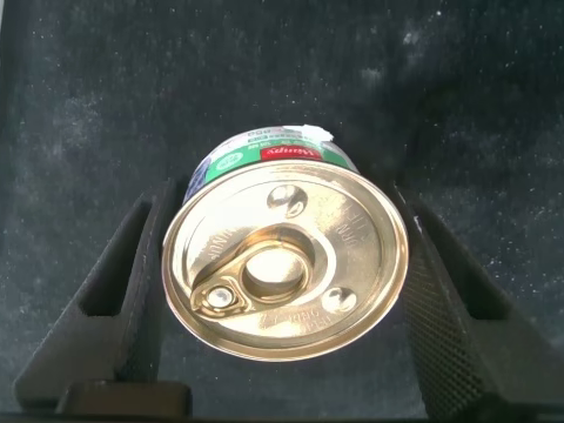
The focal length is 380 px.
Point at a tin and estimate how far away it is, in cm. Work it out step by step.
Position in the image: (284, 259)
Edges: (198, 165), (355, 339)
Size in pixels = √((355 − 198)² + (339 − 165)²) = 234 px
Actual size ≈ 7.3 cm
Depth = focal length × actual size / size in pixels = 380 × 7.3 / 234 = 11.9 cm
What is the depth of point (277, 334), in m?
0.122
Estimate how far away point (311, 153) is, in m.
0.100
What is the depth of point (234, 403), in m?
0.185
